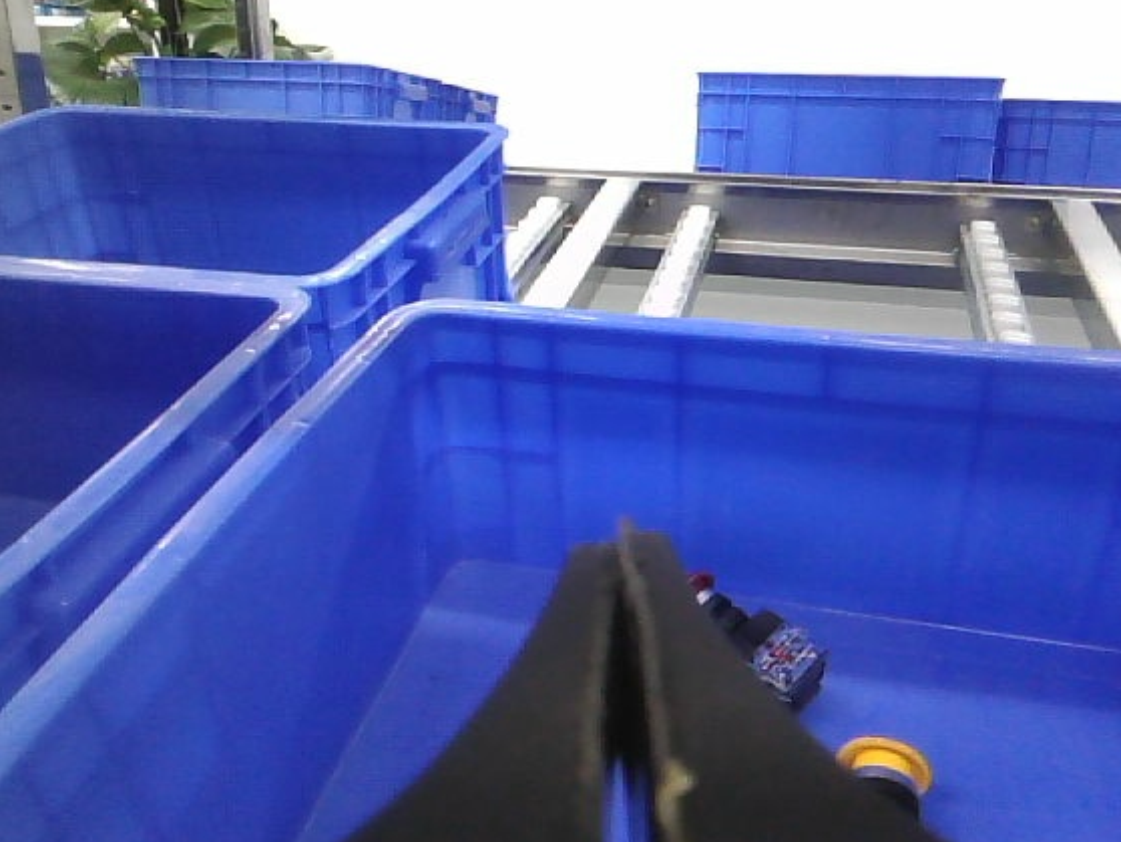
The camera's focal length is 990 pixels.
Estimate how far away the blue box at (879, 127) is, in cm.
138.3
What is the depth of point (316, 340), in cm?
52.3
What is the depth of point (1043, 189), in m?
1.079
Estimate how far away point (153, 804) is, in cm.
31.8
